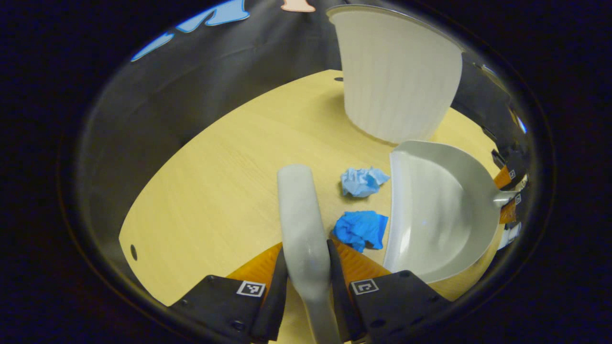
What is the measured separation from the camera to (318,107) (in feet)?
1.10

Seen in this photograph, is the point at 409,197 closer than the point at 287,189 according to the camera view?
No

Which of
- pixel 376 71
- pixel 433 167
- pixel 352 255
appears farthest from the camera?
pixel 433 167

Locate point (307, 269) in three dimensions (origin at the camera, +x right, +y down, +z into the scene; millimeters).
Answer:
(1, 74, 84)

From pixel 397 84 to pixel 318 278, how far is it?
24.8 cm

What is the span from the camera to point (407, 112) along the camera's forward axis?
0.546 feet

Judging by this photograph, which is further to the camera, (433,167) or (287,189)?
(433,167)

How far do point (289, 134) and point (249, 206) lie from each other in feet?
0.55

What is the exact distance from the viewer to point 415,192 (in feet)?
0.60

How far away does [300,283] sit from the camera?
0.08 metres

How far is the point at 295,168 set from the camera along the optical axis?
14.1cm

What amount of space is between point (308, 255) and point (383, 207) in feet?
0.45

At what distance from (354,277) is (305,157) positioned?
205mm

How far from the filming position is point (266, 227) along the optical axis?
18.0 cm

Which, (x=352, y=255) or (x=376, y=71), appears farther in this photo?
(x=376, y=71)

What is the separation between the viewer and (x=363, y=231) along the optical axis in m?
0.13

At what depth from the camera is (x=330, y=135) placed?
0.27 m

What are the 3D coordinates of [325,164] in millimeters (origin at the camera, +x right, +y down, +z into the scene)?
(30, -15, 230)

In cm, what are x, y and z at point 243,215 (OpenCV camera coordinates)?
(-8.8, 6.7, 19.2)

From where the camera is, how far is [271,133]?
291mm

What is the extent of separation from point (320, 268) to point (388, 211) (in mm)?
135

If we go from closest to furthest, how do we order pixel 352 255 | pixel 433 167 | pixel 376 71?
pixel 352 255
pixel 376 71
pixel 433 167

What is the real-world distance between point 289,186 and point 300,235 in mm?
48
